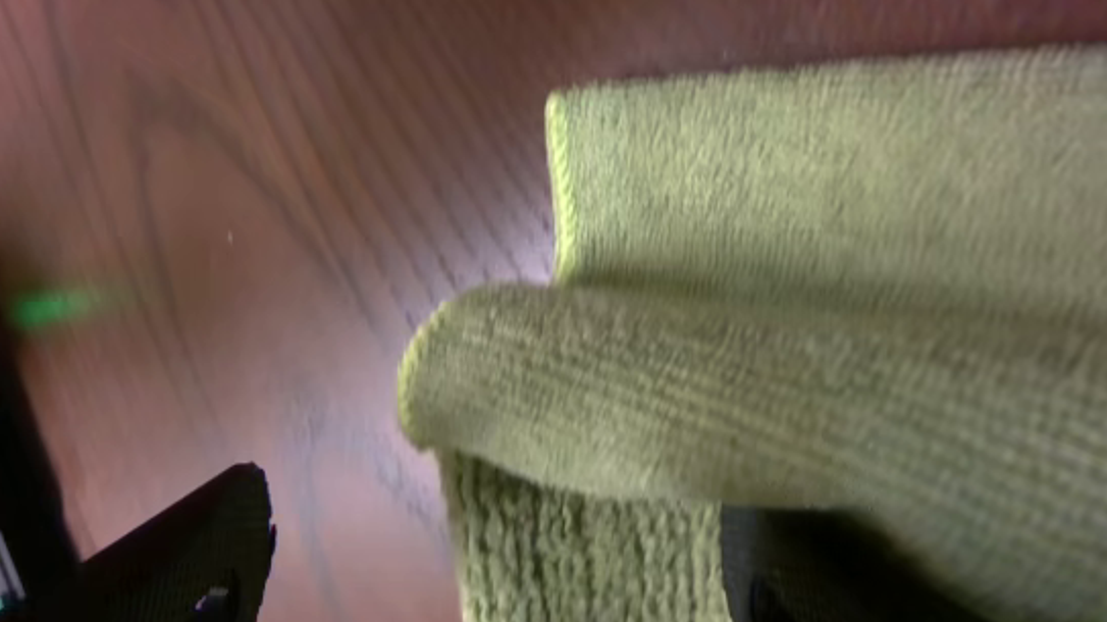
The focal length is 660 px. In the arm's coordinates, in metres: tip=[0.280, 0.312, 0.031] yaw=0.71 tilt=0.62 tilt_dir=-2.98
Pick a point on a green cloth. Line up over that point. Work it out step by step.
Green cloth: at (918, 184)
Going straight down, the gripper lands at: (602, 429)
Error right in the picture ≈ 0.050 m
Error up in the picture ≈ 0.048 m
Picture right, in the arm's axes = (cos(yaw), sin(yaw)) = (cos(0.71), sin(0.71)) = (0.758, 0.652)
Picture up, in the arm's axes = (-sin(yaw), cos(yaw)) = (-0.652, 0.758)
Move = error right · picture right + error up · picture up = 0.050 · (0.758, 0.652) + 0.048 · (-0.652, 0.758) = (0.007, 0.069) m
New position = tip + move = (0.280, 0.312) + (0.007, 0.069) = (0.287, 0.381) m
Length of the move = √(0.007² + 0.069²) = 0.069 m
Lined up before moving (within 0.02 m)? 0.069 ≥ 0.02, so no
